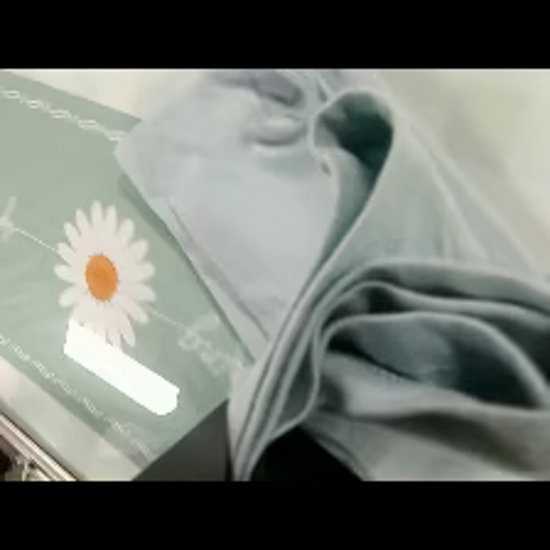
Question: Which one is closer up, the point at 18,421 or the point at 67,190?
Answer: point at 67,190

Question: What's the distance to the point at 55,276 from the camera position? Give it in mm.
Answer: 527

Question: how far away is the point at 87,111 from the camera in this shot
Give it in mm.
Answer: 466

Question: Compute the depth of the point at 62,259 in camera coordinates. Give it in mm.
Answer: 516

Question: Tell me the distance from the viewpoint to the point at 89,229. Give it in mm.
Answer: 487

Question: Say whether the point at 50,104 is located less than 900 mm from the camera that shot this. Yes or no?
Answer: yes

